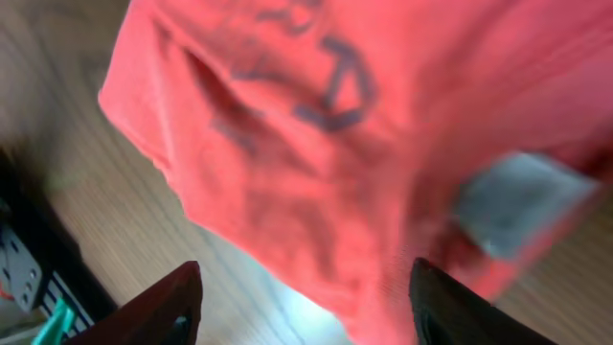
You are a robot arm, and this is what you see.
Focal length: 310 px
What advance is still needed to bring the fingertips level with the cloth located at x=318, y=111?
9.5 cm

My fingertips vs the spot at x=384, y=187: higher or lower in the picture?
Lower

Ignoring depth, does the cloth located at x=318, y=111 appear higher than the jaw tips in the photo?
Yes

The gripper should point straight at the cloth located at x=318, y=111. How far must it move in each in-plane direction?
Right: 0.7 cm, up: 3.0 cm

